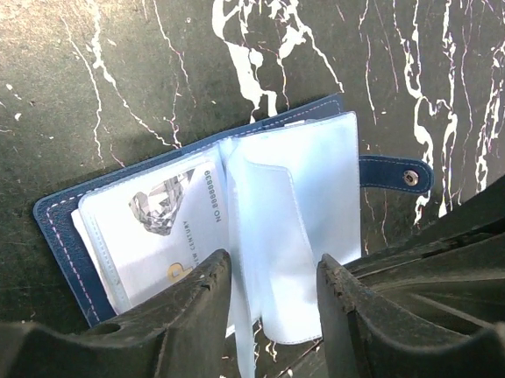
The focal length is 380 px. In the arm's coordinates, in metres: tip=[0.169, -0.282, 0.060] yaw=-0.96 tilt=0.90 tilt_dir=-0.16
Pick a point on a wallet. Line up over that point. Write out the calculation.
Wallet: pixel (250, 192)
Where the gripper would land: (242, 245)
Offset right in the picture ≈ 0.006 m
Offset up in the picture ≈ 0.021 m
Picture right, in the arm's axes = (cos(yaw), sin(yaw)) = (cos(-0.96), sin(-0.96)) = (0.574, -0.819)
Picture up, in the arm's axes = (-sin(yaw), cos(yaw)) = (0.819, 0.574)
Move = offset right · picture right + offset up · picture up = 0.006 · (0.574, -0.819) + 0.021 · (0.819, 0.574) = (0.021, 0.007) m
Target = tip + move = (0.169, -0.282) + (0.021, 0.007) = (0.190, -0.275) m
Distance to move = √(0.021² + 0.007²) = 0.022 m
Already lined up (within 0.02 m)? 0.022 ≥ 0.02, so no
